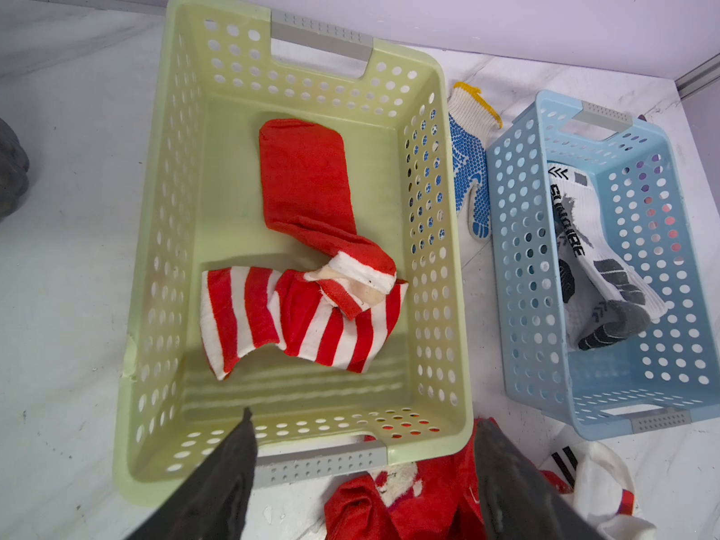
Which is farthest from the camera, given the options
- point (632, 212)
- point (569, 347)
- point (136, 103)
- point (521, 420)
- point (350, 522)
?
point (632, 212)

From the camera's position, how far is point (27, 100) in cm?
24.3

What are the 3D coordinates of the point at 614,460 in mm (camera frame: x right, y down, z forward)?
(255, 179, 298)

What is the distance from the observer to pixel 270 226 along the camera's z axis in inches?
10.28

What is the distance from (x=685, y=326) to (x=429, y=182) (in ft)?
1.077

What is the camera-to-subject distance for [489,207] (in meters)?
0.348

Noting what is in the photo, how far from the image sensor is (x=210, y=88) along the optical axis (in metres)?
0.273

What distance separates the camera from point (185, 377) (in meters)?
0.239

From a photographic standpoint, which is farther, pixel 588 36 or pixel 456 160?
pixel 588 36

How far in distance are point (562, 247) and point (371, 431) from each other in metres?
0.296

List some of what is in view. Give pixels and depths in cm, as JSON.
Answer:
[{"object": "green basket", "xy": [149, 234], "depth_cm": 17.6}]

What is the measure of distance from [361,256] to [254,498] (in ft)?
0.638

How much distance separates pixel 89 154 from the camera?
0.248m

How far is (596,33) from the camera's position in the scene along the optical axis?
42.1 cm

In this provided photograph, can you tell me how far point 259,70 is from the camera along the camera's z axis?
258 mm

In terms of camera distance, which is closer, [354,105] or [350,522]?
[350,522]

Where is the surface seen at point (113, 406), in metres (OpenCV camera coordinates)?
(-0.177, 0.092, 0.225)

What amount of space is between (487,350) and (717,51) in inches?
26.55
